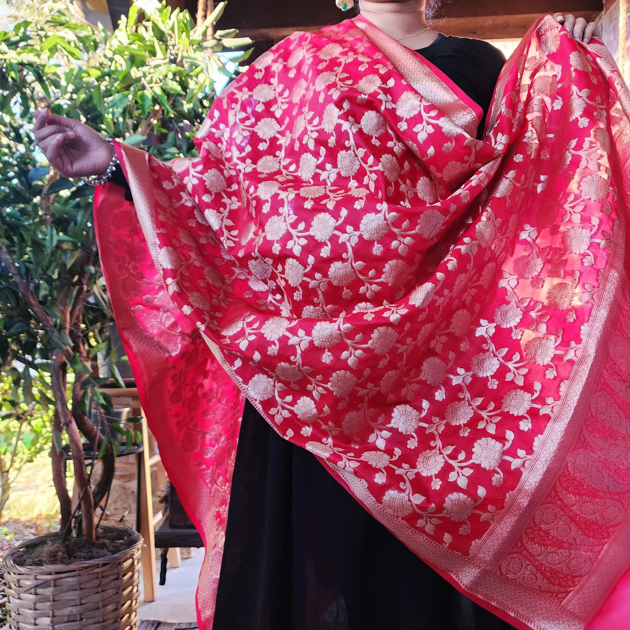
1. Figure out the length of the beaded bracelet. (Unit: metres)
0.07
2. Identify whichever of the beaded bracelet and the wooden post seen at <144, 492> lies farther from the camera.
wooden post
